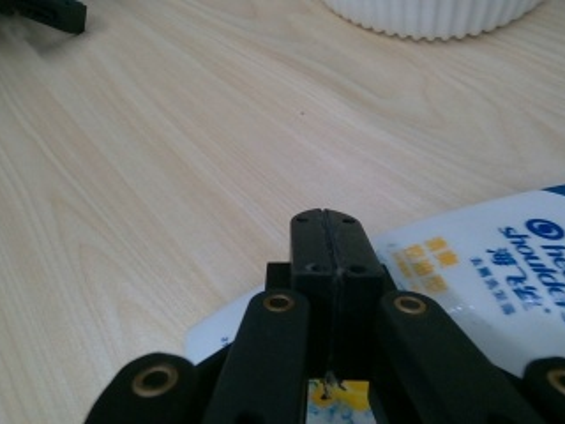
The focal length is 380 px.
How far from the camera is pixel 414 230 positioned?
5.13 inches

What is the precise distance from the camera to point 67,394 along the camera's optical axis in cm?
16.3

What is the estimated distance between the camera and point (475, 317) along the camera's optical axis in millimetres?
107

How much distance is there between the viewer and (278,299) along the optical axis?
7.4cm

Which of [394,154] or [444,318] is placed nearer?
[444,318]

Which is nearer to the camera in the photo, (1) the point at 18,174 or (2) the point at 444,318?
(2) the point at 444,318

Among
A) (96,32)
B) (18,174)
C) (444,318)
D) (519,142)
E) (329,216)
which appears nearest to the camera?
(444,318)

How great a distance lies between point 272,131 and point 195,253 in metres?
0.07

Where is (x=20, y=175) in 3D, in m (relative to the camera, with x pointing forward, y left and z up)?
(0.234, 0.161, 0.022)

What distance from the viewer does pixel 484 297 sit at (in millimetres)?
109

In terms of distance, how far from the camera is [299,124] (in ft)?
0.66

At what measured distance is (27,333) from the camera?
0.18 metres

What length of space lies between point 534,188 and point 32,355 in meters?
0.23

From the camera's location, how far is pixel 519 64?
185 mm

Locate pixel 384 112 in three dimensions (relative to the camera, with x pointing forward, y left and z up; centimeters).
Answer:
(19.1, -5.1, 5.0)

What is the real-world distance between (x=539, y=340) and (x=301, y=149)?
5.00 inches

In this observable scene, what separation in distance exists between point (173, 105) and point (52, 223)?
0.10 metres

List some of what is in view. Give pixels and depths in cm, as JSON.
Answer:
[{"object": "shampoo bottle", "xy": [528, 272], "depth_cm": 10.9}]
